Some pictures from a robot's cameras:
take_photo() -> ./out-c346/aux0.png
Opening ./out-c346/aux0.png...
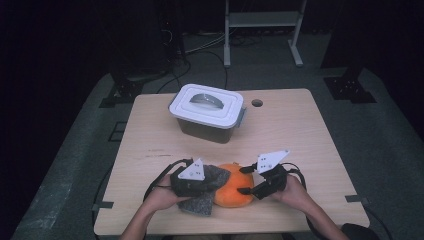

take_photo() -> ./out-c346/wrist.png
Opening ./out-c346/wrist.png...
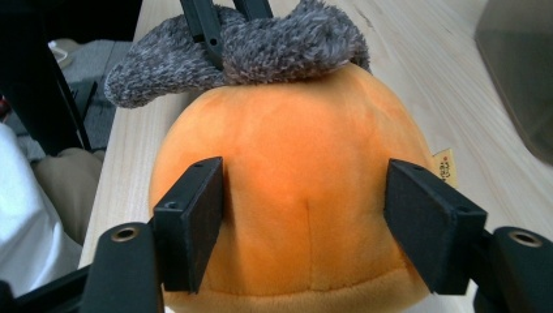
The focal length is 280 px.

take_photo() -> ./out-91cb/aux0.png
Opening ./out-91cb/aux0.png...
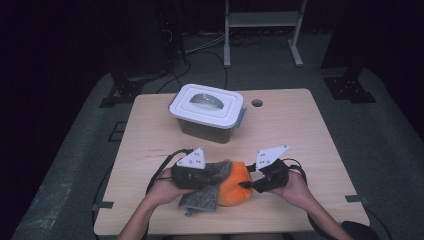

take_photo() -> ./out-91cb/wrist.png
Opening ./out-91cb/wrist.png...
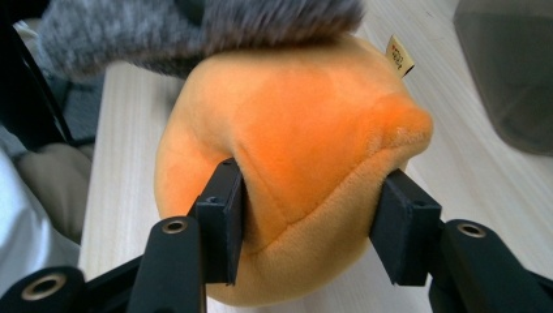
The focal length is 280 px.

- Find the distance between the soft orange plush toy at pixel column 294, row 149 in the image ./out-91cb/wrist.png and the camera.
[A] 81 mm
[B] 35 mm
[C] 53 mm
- A
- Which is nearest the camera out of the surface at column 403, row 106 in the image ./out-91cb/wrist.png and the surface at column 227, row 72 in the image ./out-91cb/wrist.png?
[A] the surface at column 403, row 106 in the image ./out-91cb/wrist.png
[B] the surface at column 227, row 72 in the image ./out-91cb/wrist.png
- A
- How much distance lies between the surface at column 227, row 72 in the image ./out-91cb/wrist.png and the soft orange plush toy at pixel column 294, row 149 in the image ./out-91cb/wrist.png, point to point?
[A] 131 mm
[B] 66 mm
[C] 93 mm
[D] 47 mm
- D
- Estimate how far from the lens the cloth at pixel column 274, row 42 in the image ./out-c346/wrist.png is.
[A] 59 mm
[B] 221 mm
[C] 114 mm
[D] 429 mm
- C
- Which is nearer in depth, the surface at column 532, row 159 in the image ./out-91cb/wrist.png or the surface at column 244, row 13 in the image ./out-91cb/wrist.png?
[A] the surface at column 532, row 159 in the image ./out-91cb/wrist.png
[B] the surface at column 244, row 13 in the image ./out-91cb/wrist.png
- B
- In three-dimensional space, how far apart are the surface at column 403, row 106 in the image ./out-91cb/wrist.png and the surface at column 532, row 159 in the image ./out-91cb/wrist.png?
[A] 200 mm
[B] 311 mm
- A
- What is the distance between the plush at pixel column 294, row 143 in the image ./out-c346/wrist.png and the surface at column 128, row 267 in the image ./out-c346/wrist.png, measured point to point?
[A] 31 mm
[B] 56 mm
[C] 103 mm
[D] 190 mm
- B
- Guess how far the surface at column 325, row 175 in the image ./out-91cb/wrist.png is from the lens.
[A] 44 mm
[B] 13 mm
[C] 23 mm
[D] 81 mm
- D
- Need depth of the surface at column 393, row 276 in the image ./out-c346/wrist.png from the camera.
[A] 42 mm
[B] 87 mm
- B
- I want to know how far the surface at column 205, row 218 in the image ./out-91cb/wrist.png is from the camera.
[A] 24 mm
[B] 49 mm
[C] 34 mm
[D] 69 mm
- D
